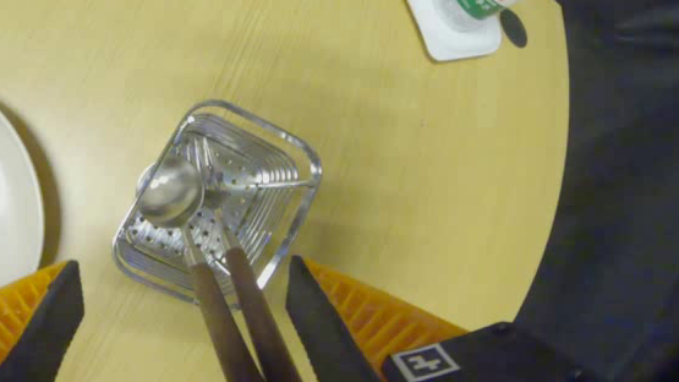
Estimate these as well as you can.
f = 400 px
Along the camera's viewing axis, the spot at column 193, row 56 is 26.3cm out.
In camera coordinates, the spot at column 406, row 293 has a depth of 35.1cm.
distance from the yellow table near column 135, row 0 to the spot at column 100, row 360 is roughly 32.2cm
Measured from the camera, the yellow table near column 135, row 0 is 24.0cm away.
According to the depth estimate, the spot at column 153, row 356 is 25.7cm from the camera.
